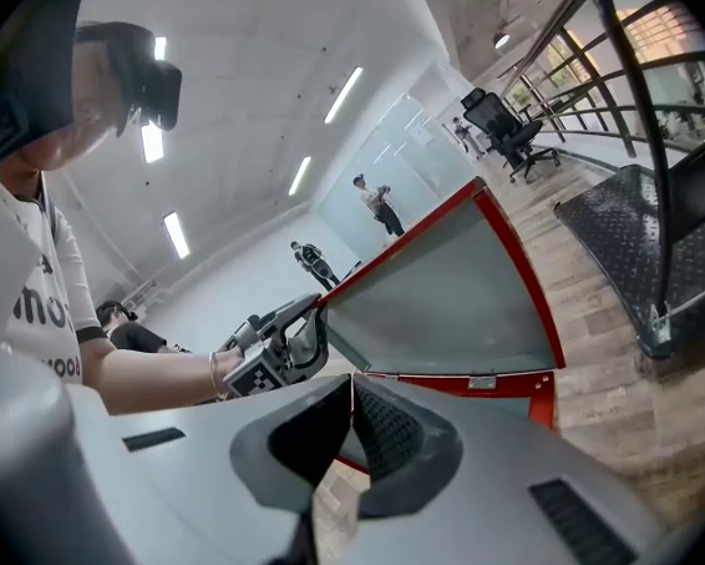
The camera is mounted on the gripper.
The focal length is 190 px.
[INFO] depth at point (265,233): 489 centimetres
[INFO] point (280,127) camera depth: 327 centimetres
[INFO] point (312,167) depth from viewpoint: 494 centimetres
